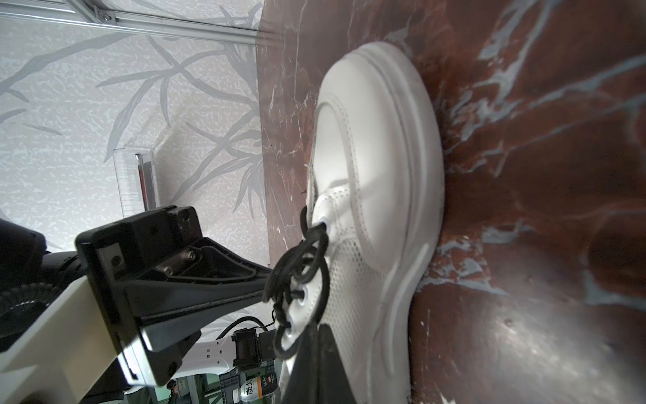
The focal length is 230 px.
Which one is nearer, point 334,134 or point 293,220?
point 334,134

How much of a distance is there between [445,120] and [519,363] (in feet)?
0.314

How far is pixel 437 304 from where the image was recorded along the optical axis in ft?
0.392

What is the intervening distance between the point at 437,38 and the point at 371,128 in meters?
0.054

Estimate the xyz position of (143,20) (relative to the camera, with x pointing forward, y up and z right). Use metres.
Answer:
(0.596, 0.451, -0.449)

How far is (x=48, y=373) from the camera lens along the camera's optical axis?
0.321ft

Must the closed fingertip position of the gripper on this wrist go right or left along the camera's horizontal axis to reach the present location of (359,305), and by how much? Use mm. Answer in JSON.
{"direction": "right", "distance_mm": 22}

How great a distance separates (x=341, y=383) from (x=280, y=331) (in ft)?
0.238

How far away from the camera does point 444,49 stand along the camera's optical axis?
102mm

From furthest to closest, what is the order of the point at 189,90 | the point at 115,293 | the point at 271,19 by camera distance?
1. the point at 189,90
2. the point at 271,19
3. the point at 115,293

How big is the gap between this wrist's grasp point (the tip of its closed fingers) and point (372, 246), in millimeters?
42

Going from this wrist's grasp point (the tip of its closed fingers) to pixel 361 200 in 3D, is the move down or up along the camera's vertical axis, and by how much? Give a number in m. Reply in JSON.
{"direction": "up", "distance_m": 0.052}

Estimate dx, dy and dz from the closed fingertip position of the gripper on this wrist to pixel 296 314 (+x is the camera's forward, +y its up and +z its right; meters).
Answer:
(0.027, -0.005, -0.009)

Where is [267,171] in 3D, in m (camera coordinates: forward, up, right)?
(0.661, 0.088, -0.137)

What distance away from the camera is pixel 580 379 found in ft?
0.229

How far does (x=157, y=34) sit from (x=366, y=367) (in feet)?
2.840

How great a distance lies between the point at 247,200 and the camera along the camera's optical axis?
2.676 feet

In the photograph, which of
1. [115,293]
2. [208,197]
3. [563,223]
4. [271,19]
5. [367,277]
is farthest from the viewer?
[208,197]

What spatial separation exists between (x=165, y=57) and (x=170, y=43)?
39 millimetres

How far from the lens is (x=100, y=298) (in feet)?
0.447

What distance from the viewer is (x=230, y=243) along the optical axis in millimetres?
832

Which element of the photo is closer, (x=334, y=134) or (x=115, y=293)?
(x=334, y=134)

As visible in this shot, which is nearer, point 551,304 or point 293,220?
point 551,304

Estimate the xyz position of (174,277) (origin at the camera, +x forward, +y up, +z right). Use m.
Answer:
(0.138, -0.042, -0.085)

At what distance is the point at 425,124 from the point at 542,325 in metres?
0.080

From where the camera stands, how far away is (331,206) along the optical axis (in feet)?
0.349

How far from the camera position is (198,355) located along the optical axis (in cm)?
47.3
